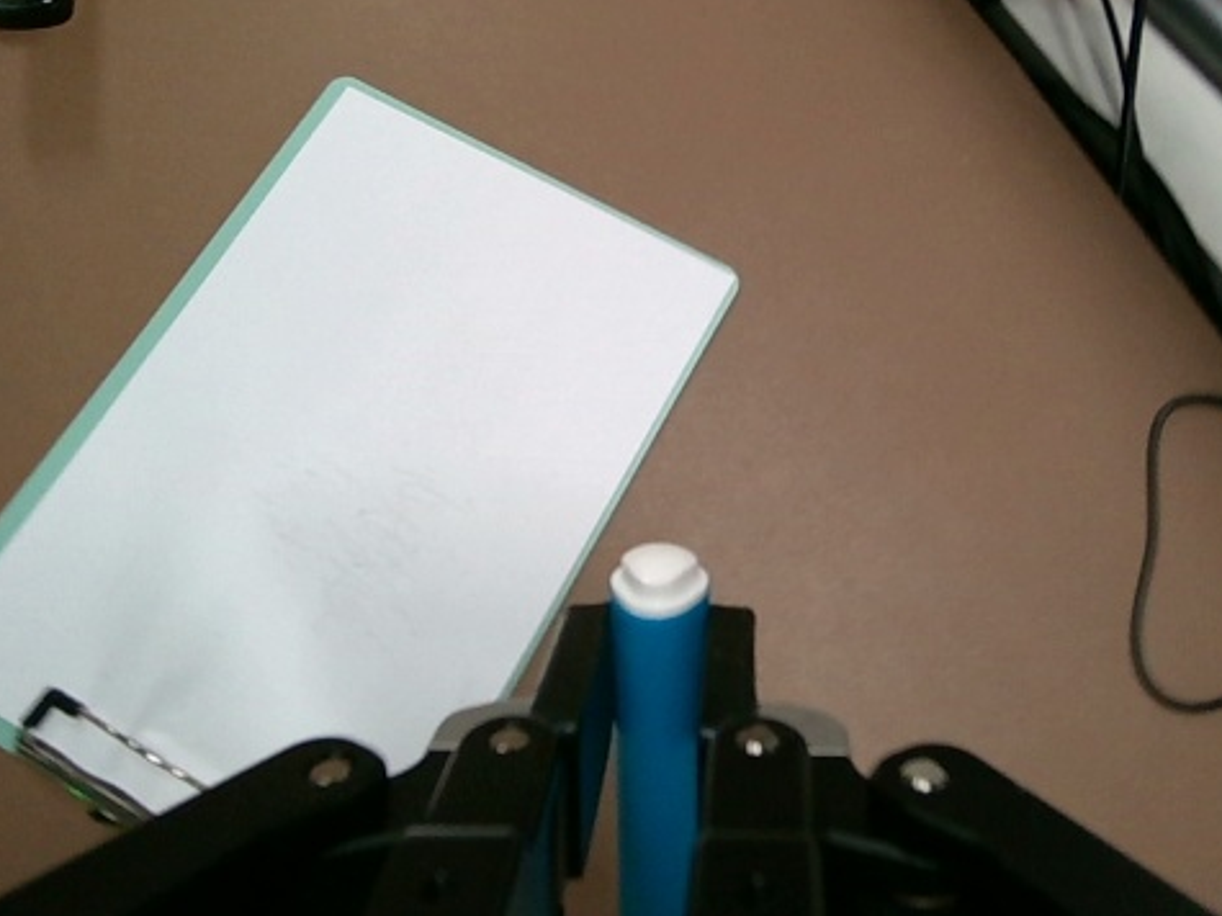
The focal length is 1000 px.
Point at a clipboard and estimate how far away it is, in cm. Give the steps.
Pixel: (320, 513)
Endpoints: (100, 803), (571, 191)
Size in the image = √((571 − 100)² + (803 − 191)²) = 772 px
Actual size ≈ 30.5 cm
Distance = focal length × actual size ÷ size in the image = 1000 × 30.5 ÷ 772 = 39.5 cm
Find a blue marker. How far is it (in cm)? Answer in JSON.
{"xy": [657, 587], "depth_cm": 14.7}
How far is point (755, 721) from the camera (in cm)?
12.2
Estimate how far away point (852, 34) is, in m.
0.50
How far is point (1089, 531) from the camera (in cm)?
42.1
